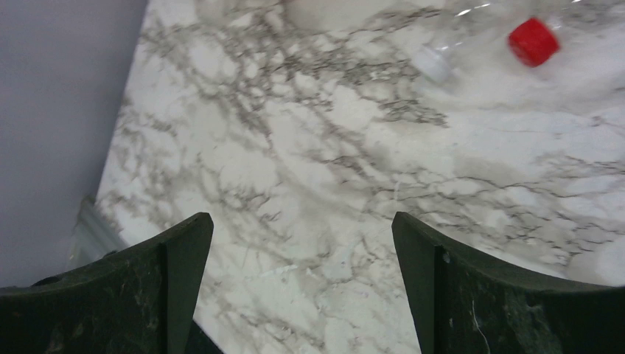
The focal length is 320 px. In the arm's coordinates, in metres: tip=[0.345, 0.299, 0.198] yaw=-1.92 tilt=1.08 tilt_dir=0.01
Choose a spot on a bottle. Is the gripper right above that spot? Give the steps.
Bottle: pixel (474, 20)
Going straight down, the gripper lands at: (411, 213)
Offset right in the image ≈ 0.063 m
Offset up in the image ≈ 0.168 m
Image right, in the arm's axes = (cos(yaw), sin(yaw)) = (cos(-1.92), sin(-1.92)) = (-0.342, -0.940)
Image up, in the arm's axes = (-sin(yaw), cos(yaw)) = (0.940, -0.342)
Move = offset right × image right + offset up × image up = 0.063 × (-0.342, -0.940) + 0.168 × (0.940, -0.342) = (0.136, -0.117) m
Target = tip + move = (0.345, 0.299) + (0.136, -0.117) = (0.481, 0.182) m
Length of the move = √(0.136² + (-0.117)²) = 0.179 m
Lined up (within 0.02 m)? 0.179 ≥ 0.02, so no
